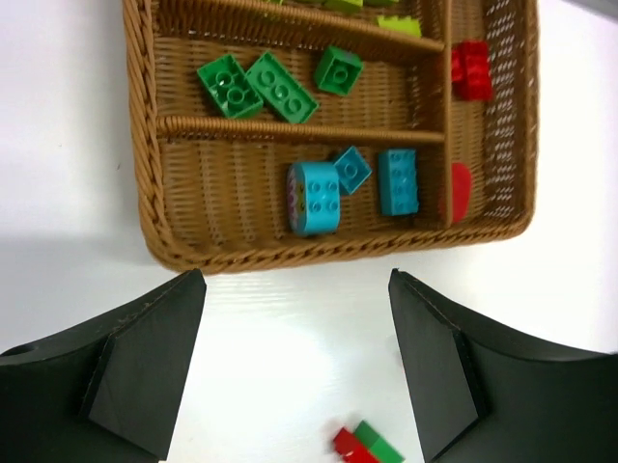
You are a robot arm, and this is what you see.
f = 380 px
Which half, top or bottom, does the brown woven tray at (210,171) occupy after the frame is given a three-quarter turn clockwise?
=> bottom
If the photo were mistakenly rotated 180 degrees and then flipped top-to-bottom, which side of centre would the brown woven tray at (210,171) be on, left or right?
=> right
